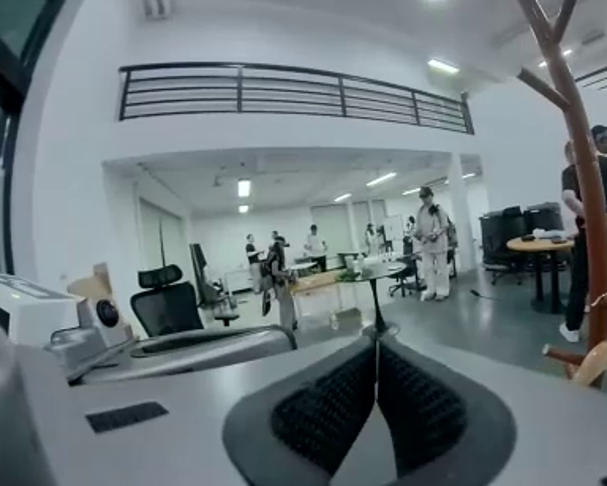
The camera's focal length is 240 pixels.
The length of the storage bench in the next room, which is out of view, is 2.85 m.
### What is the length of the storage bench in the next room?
2.85 m

### What distance is the point at x=233, y=29 from the camera at (m)?
Around 3.19 m.

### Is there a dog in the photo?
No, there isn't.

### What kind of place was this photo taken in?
It was taken in a large, white-walled indoor room that looks like an office or workshop.

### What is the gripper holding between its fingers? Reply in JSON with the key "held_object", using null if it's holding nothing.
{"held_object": null}

### depth of the stand near x=590, y=190
[m]
0.16 m or so.

